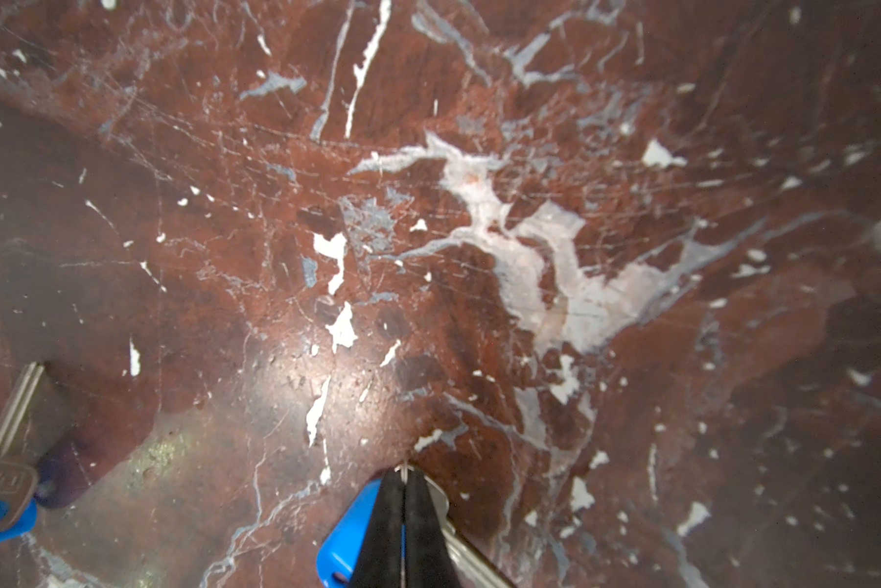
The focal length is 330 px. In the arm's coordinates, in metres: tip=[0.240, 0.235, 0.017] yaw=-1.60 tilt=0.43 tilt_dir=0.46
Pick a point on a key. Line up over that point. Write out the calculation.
Key: pixel (11, 476)
Spot straight below the gripper: (408, 465)
Gap right in the image ≈ -0.138 m
Gap up in the image ≈ -0.011 m
Image right, in the arm's axes = (cos(yaw), sin(yaw)) = (cos(-1.60), sin(-1.60)) = (-0.029, -1.000)
Image up, in the arm's axes = (-sin(yaw), cos(yaw)) = (1.000, -0.029)
Move = gap right · image right + gap up · image up = -0.138 · (-0.029, -1.000) + (-0.011) · (1.000, -0.029) = (-0.007, 0.138) m
Goal = tip + move = (0.240, 0.235) + (-0.007, 0.138) = (0.233, 0.373) m
Length of the move = √((-0.007)² + 0.138²) = 0.138 m
Lined up to begin with (within 0.02 m)? 0.138 ≥ 0.02, so no
